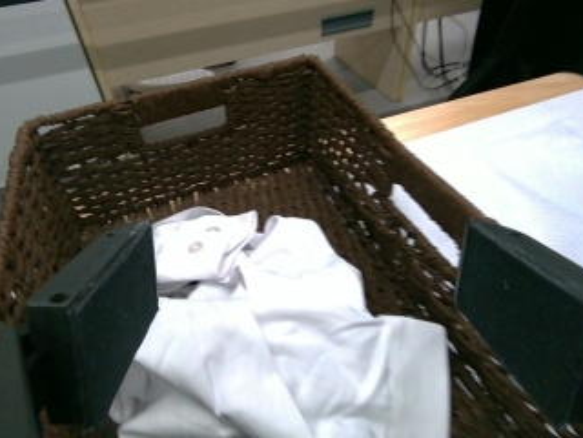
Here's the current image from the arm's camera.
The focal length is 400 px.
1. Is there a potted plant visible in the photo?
No, there is not.
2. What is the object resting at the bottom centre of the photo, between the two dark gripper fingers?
It is a crumpled white garment that appears to be a shirt.
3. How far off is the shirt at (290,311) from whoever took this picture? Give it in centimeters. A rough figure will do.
~22 cm
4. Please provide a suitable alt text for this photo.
A robot gripper is positioned over a brown woven basket holding white clothing, with office-style furniture in the background.
